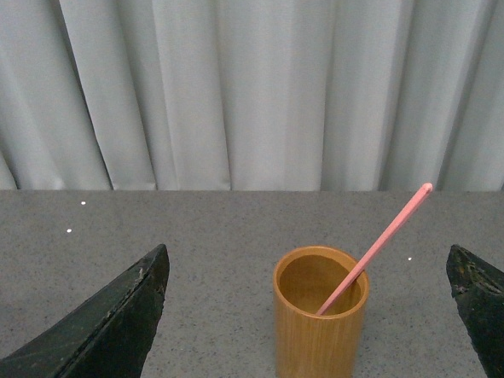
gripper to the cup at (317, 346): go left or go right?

Right, that's it.

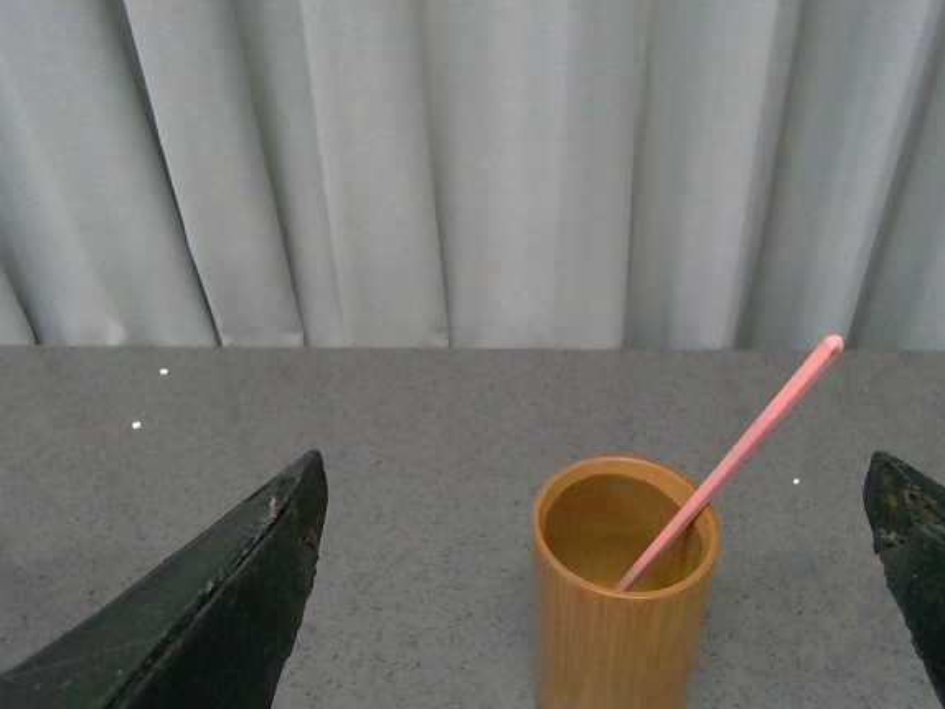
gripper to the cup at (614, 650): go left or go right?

Right, that's it.

